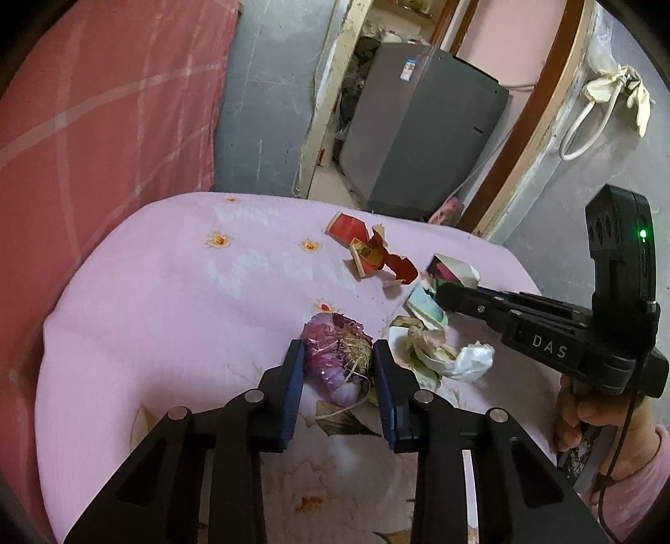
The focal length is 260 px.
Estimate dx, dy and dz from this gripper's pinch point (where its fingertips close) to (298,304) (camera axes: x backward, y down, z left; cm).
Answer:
(-0.7, -2.3, 2.0)

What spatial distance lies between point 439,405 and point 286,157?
23.41 inches

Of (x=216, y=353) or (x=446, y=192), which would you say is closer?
(x=216, y=353)

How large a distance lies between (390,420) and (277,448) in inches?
1.43

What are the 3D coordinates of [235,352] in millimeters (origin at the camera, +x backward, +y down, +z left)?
(-106, 31, 46)

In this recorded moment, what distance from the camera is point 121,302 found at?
99mm

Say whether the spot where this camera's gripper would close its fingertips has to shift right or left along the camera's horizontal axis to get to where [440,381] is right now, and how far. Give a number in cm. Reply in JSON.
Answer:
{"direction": "right", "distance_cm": 5.8}

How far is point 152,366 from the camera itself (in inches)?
3.32

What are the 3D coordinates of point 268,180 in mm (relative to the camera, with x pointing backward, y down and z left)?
(-579, -248, 167)

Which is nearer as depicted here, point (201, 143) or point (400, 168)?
point (201, 143)

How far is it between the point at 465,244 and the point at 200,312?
0.844 ft

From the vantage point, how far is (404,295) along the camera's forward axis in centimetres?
17.6

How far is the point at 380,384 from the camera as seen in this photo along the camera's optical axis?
9.2 cm

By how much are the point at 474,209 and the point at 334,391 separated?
1016mm

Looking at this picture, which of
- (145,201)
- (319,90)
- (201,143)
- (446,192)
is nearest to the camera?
(145,201)

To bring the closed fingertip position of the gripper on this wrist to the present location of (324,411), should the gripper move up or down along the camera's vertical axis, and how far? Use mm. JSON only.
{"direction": "down", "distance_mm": 23}

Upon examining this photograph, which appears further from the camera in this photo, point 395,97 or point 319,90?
point 395,97

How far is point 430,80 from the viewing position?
687 mm

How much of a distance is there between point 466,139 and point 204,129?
1.06 metres

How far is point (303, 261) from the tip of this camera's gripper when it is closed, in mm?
62

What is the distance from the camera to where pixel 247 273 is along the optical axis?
136 millimetres

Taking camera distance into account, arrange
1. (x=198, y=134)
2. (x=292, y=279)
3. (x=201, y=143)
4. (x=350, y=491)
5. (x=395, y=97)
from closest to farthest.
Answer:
(x=350, y=491)
(x=292, y=279)
(x=198, y=134)
(x=201, y=143)
(x=395, y=97)

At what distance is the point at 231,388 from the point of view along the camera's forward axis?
3.70 inches

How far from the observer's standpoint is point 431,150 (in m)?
0.94

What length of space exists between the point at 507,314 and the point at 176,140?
367 millimetres

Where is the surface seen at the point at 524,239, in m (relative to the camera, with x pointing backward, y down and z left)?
(-0.795, -0.164, -0.727)

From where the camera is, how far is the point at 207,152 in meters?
0.37
